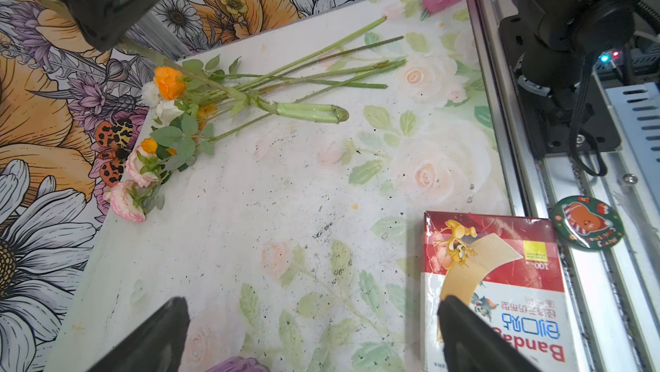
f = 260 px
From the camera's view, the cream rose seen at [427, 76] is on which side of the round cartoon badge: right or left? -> Left.
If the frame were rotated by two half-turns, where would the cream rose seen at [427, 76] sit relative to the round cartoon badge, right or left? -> Left.
